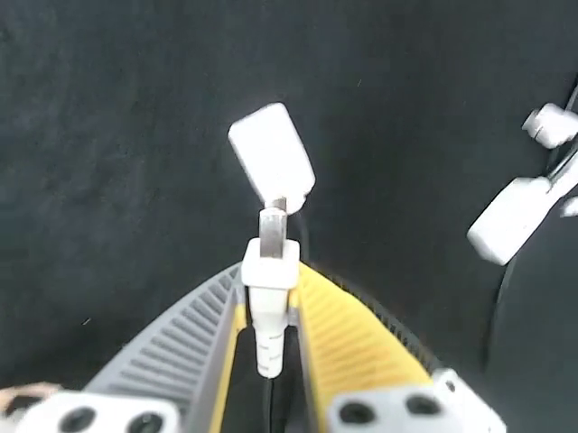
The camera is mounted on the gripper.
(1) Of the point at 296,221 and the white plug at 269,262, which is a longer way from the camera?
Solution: the point at 296,221
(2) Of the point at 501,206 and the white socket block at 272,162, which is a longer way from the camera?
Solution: the point at 501,206
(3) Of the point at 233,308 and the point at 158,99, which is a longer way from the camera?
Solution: the point at 158,99
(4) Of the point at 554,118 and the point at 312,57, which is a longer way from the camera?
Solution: the point at 554,118
